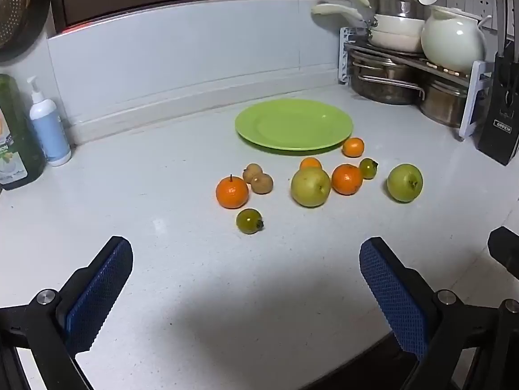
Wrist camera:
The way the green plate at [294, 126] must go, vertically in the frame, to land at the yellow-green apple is down.
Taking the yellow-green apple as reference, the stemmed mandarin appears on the left side in the photo.
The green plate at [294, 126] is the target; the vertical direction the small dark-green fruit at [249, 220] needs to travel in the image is up.
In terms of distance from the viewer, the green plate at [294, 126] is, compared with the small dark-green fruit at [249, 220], farther.
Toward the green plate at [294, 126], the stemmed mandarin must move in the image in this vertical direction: up.
